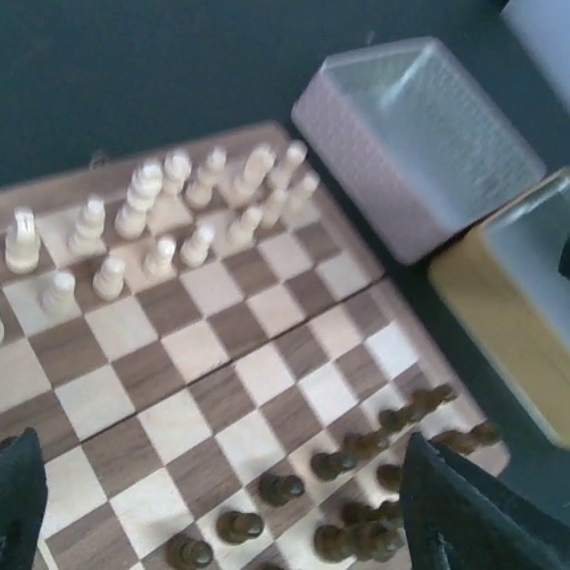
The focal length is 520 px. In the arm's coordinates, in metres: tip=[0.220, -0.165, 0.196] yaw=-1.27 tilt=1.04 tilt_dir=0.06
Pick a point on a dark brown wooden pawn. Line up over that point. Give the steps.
Dark brown wooden pawn: at (188, 554)
Where the gripper would land: (83, 541)
Error right in the image ~ 0.044 m
Error up in the image ~ -0.004 m
Image right, in the arm's axes = (cos(yaw), sin(yaw)) = (cos(-1.27), sin(-1.27)) = (0.296, -0.955)
Image up, in the arm's axes = (-sin(yaw), cos(yaw)) = (0.955, 0.296)
Move = error right * image right + error up * image up = 0.044 * (0.296, -0.955) + (-0.004) * (0.955, 0.296) = (0.009, -0.043) m
New position = tip + move = (0.220, -0.165) + (0.009, -0.043) = (0.229, -0.208) m
Distance to move = sqrt(0.009**2 + (-0.043)**2) = 0.044 m
Lined up to begin with (within 0.02 m)? 0.044 >= 0.02, so no
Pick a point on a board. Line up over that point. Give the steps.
Board: at (229, 369)
Where the gripper would land: (83, 541)
Error right in the image ~ 0.067 m
Error up in the image ~ 0.090 m
Image right, in the arm's axes = (cos(yaw), sin(yaw)) = (cos(-1.27), sin(-1.27)) = (0.296, -0.955)
Image up, in the arm's axes = (-sin(yaw), cos(yaw)) = (0.955, 0.296)
Move = error right * image right + error up * image up = 0.067 * (0.296, -0.955) + 0.090 * (0.955, 0.296) = (0.106, -0.037) m
New position = tip + move = (0.220, -0.165) + (0.106, -0.037) = (0.326, -0.202) m
Distance to move = sqrt(0.106**2 + (-0.037)**2) = 0.112 m
Lined up to begin with (within 0.02 m)? 0.112 >= 0.02, so no
